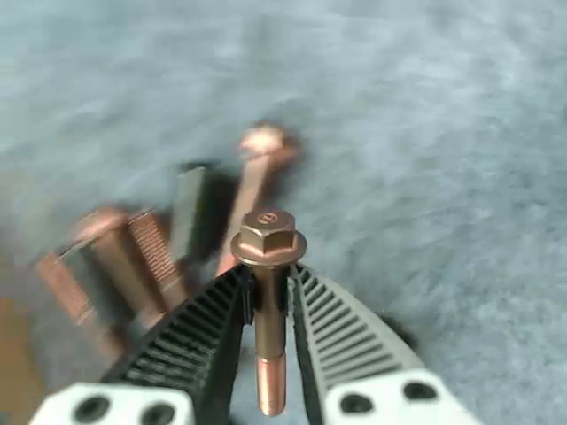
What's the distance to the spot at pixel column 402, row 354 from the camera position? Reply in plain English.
The distance between the lens and the spot at pixel column 402, row 354 is 86 millimeters.
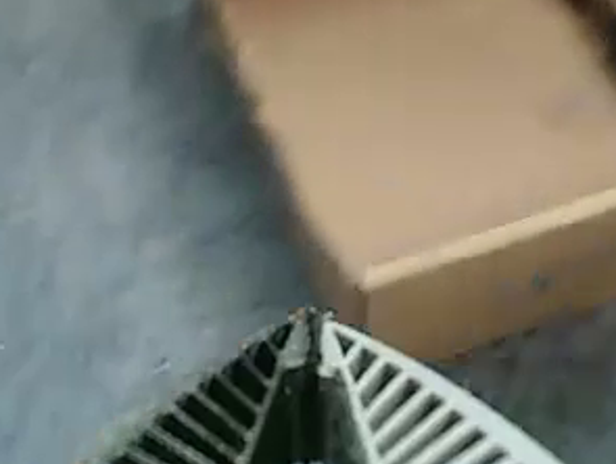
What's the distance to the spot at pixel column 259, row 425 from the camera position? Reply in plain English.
The distance between the lens and the spot at pixel column 259, row 425 is 107 millimeters.
